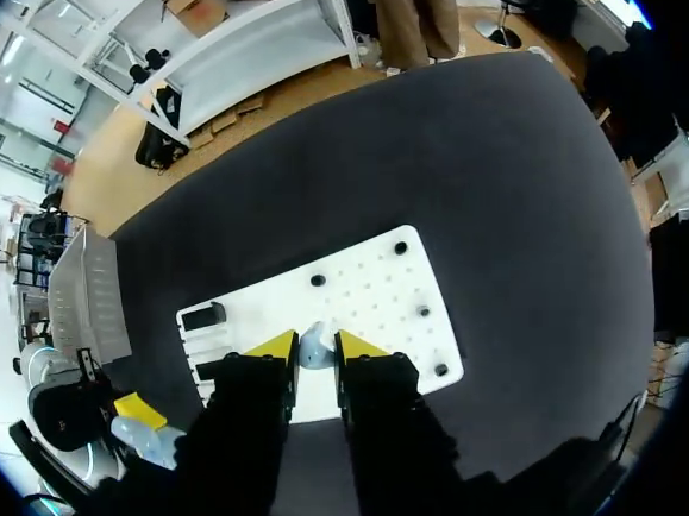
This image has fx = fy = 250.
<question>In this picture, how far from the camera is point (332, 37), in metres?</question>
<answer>0.997 m.</answer>
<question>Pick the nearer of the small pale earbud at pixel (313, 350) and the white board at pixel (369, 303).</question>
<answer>The small pale earbud.</answer>
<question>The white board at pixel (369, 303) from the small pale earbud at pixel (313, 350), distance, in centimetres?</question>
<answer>13.2 cm.</answer>
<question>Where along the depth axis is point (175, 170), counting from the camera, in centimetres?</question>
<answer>128.3 cm.</answer>
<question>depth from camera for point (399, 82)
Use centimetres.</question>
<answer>25.6 cm.</answer>
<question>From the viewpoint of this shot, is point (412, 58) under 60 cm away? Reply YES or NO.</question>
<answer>NO.</answer>
